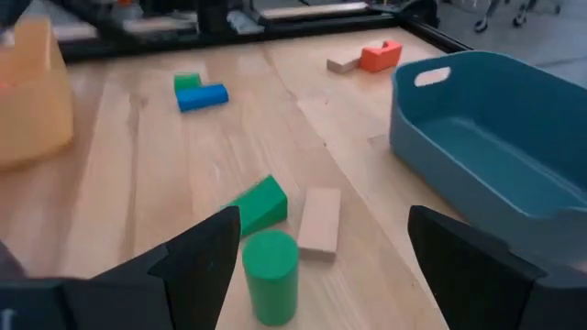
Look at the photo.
Q: If you compare how far the green cylinder and the green wedge are from the gripper's fingertips, which one is closer?
Options: the green wedge | the green cylinder
A: the green cylinder
Q: which one's farther from the fingertips, the tan block at <319, 221> or the blue block at <198, 93>?
Options: the blue block | the tan block
A: the blue block
